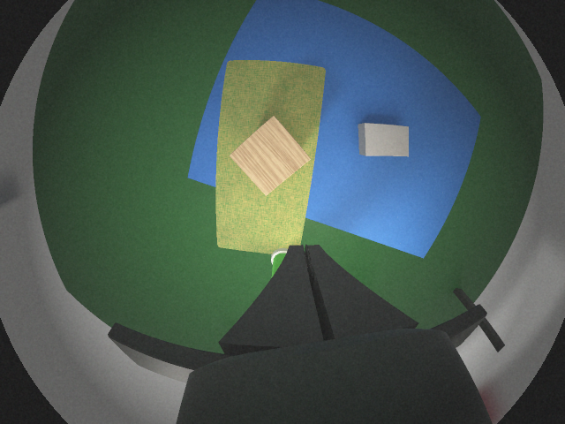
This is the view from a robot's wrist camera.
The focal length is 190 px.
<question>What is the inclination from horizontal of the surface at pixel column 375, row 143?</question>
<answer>About 0°.</answer>
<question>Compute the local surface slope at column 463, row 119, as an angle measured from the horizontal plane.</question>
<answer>About 0°.</answer>
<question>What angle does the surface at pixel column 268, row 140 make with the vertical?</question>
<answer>About 90°.</answer>
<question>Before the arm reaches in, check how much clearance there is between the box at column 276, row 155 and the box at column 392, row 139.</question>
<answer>About 19.7 cm.</answer>
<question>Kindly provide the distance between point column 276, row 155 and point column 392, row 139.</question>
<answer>About 40.8 cm.</answer>
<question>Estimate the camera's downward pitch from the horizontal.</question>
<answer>About 68°.</answer>
